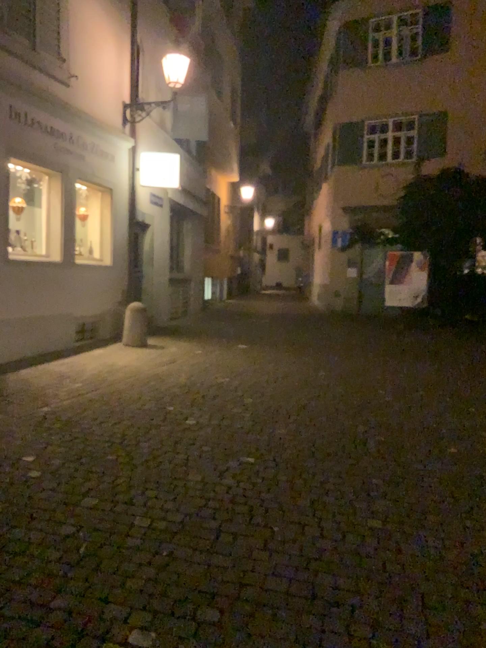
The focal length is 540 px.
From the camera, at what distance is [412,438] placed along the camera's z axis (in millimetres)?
4816

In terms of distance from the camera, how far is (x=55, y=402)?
4.94m

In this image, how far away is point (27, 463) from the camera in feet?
12.0

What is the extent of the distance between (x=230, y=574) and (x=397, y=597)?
0.79m

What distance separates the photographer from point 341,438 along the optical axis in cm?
467

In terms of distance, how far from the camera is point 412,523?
10.6 ft

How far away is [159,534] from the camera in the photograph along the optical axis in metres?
2.92

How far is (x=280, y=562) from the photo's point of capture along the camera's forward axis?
108 inches

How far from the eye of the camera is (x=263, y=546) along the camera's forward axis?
287 cm

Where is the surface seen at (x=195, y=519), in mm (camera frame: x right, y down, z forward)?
(-269, 1154, 3105)

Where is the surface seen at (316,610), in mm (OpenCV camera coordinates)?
(328, 1292, 2396)

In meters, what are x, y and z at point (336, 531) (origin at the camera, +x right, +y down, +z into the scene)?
(0.54, 1.22, 3.08)

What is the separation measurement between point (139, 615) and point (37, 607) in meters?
0.43

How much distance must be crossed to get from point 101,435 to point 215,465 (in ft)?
3.30

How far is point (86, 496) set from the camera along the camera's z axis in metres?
3.28
